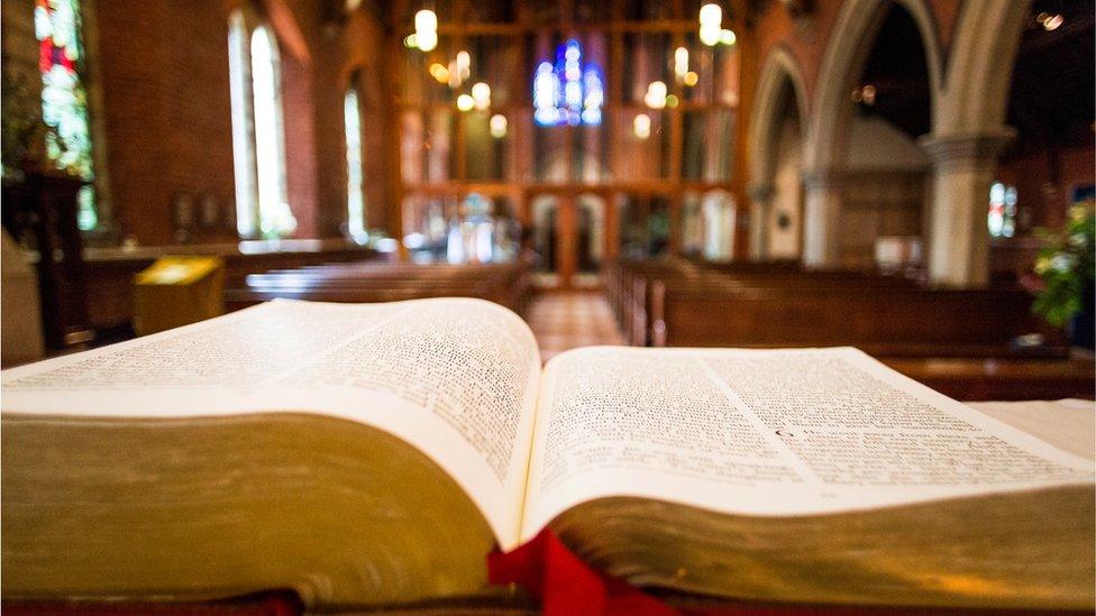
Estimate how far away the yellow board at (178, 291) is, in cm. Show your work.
Opposite edges: (132, 295), (225, 296)
True span ≈ 16.9 cm
Apparent span = √((225 - 132)² + (296 - 295)²) = 93 px
Focal length ≈ 560 px
Depth = focal length × true span / apparent span = 560 × 16.9 / 93 = 101.8 cm
